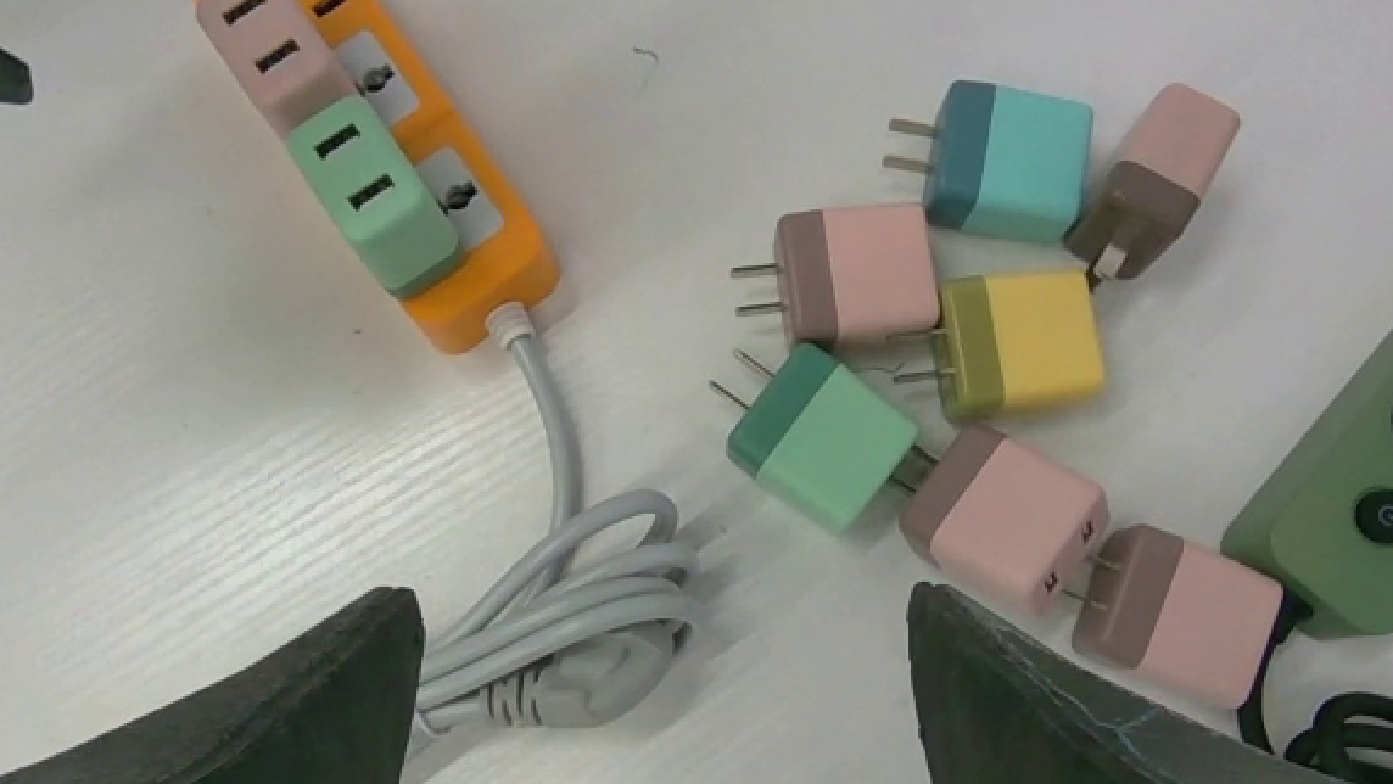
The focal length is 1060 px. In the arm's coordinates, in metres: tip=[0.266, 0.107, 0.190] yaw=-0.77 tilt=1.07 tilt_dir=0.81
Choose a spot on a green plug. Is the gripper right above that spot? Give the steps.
Green plug: pixel (390, 220)
Where the gripper would land: (679, 641)
Error right in the picture ≈ -0.074 m
Error up in the picture ≈ 0.108 m
Picture right, in the arm's axes = (cos(yaw), sin(yaw)) = (cos(-0.77), sin(-0.77)) = (0.718, -0.696)
Picture up, in the arm's axes = (-sin(yaw), cos(yaw)) = (0.696, 0.718)
Move = error right · picture right + error up · picture up = -0.074 · (0.718, -0.696) + 0.108 · (0.696, 0.718) = (0.022, 0.129) m
Target = tip + move = (0.266, 0.107) + (0.022, 0.129) = (0.288, 0.236) m
Distance to move = √(0.022² + 0.129²) = 0.131 m
Lined up (within 0.02 m)? 0.131 ≥ 0.02, so no
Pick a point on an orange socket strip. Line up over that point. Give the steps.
Orange socket strip: pixel (483, 288)
Where the gripper would land: (679, 641)
Error right in the picture ≈ -0.058 m
Error up in the picture ≈ 0.106 m
Picture right, in the arm's axes = (cos(yaw), sin(yaw)) = (cos(-0.77), sin(-0.77)) = (0.718, -0.696)
Picture up, in the arm's axes = (-sin(yaw), cos(yaw)) = (0.696, 0.718)
Move = error right · picture right + error up · picture up = -0.058 · (0.718, -0.696) + 0.106 · (0.696, 0.718) = (0.032, 0.116) m
Target = tip + move = (0.266, 0.107) + (0.032, 0.116) = (0.298, 0.223) m
Distance to move = √(0.032² + 0.116²) = 0.120 m
Already lined up (within 0.02 m)? 0.120 ≥ 0.02, so no
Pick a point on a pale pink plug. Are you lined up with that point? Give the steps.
Pale pink plug: pixel (1007, 517)
Where the gripper would land: (679, 641)
Error right in the picture ≈ 0.094 m
Error up in the picture ≈ 0.034 m
Picture right, in the arm's axes = (cos(yaw), sin(yaw)) = (cos(-0.77), sin(-0.77)) = (0.718, -0.696)
Picture up, in the arm's axes = (-sin(yaw), cos(yaw)) = (0.696, 0.718)
Move = error right · picture right + error up · picture up = 0.094 · (0.718, -0.696) + 0.034 · (0.696, 0.718) = (0.091, -0.041) m
Target = tip + move = (0.266, 0.107) + (0.091, -0.041) = (0.357, 0.066) m
Distance to move = √(0.091² + (-0.041)²) = 0.100 m
Lined up (within 0.02 m)? 0.100 ≥ 0.02, so no
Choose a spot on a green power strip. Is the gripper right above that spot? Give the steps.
Green power strip: pixel (1360, 524)
Where the gripper would land: (679, 641)
Error right in the picture ≈ 0.194 m
Error up in the picture ≈ 0.031 m
Picture right, in the arm's axes = (cos(yaw), sin(yaw)) = (cos(-0.77), sin(-0.77)) = (0.718, -0.696)
Picture up, in the arm's axes = (-sin(yaw), cos(yaw)) = (0.696, 0.718)
Move = error right · picture right + error up · picture up = 0.194 · (0.718, -0.696) + 0.031 · (0.696, 0.718) = (0.161, -0.113) m
Target = tip + move = (0.266, 0.107) + (0.161, -0.113) = (0.427, -0.006) m
Distance to move = √(0.161² + (-0.113)²) = 0.197 m
Lined up (within 0.02 m)? 0.197 ≥ 0.02, so no
